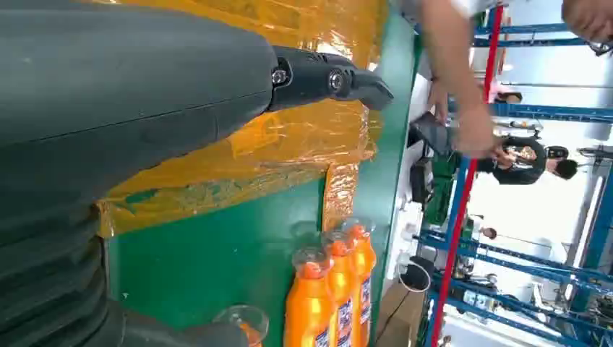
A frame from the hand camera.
Need depth of the spot at (283, 115) from the camera. [m]
=> Maybe 0.376 meters.
Compute the depth of the spot at (179, 163) in camera coordinates. [m]
=> About 0.273 meters from the camera.
Compute the norm of the vector from the spot at (283, 115) to the spot at (179, 163). [m]
=> 0.146 meters
